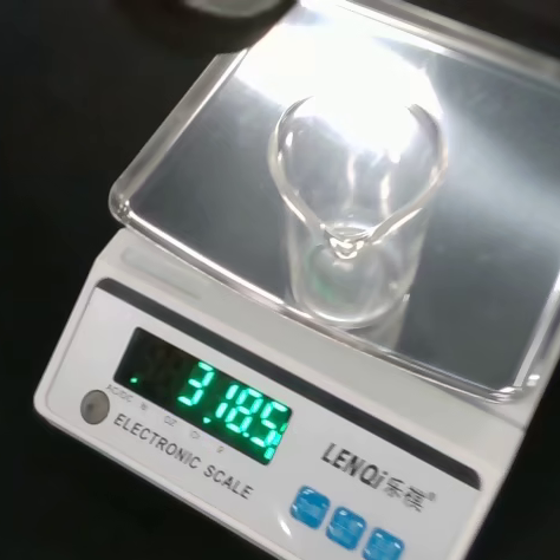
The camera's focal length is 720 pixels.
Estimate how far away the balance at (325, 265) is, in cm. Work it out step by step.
Actual span ≈ 18.4 cm
Opposite edges: (123, 174), (551, 368)
Span in pixels = √((551 - 123)² + (368 - 174)²) = 470 px
Depth = focal length × actual span / span in pixels = 720 × 18.4 / 470 = 28.2 cm
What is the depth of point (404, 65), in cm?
33.1
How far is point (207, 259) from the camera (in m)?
0.28
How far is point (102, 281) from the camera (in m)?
0.30
